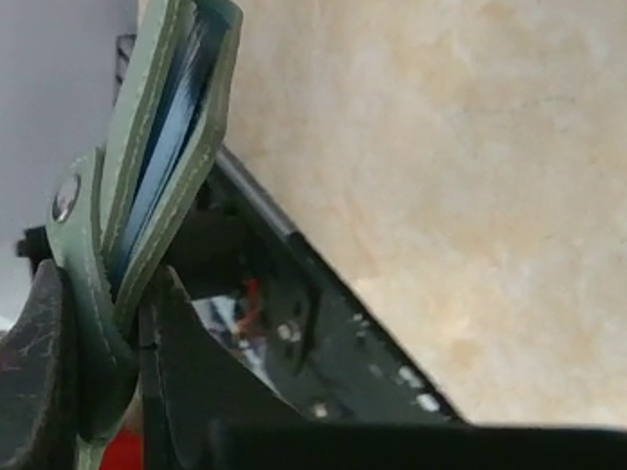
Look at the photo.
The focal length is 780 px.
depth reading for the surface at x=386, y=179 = 0.408 meters
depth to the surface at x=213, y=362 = 0.094 meters
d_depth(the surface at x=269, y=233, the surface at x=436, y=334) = 0.120 meters
